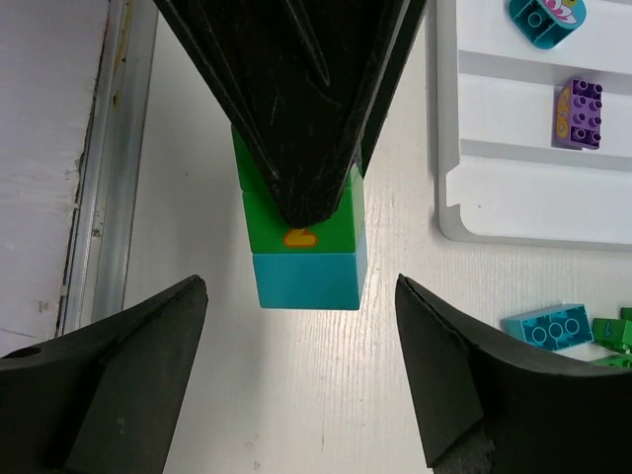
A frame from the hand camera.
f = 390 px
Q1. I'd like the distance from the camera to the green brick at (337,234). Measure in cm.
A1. 10.9 cm.

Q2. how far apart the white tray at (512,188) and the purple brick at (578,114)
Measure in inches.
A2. 3.5 in.

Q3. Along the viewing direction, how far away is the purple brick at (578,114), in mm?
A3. 346 mm.

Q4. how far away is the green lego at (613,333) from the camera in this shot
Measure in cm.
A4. 32.7 cm.

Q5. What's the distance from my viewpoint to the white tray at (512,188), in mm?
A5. 352 mm.

